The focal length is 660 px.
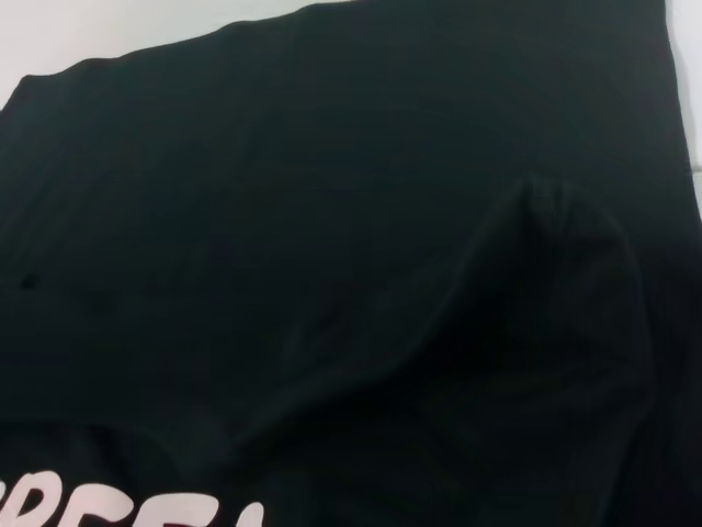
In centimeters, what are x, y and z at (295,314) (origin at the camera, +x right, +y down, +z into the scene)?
(-3.0, 2.3, 32.2)

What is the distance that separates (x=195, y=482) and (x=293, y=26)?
14.17 inches

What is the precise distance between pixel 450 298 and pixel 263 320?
9.6 cm

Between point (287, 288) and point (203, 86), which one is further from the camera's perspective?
point (203, 86)

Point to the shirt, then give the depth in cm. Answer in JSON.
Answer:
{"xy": [330, 220], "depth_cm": 35.8}

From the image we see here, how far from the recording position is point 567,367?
264mm

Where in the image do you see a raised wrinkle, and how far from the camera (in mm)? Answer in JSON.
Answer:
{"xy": [548, 220], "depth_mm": 294}

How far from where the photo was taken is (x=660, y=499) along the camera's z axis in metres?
0.222

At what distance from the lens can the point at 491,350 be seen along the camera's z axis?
0.275 m

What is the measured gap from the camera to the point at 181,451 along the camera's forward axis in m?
0.287

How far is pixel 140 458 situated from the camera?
0.962 feet

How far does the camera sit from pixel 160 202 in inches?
16.53

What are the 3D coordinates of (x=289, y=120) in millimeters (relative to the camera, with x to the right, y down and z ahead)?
(-45, -95, 433)

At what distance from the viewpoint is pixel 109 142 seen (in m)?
0.488

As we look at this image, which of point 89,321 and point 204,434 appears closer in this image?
point 204,434

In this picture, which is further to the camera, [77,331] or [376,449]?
[77,331]

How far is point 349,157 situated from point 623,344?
0.193 m

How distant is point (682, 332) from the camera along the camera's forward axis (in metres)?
0.254

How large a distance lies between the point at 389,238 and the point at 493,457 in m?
0.127
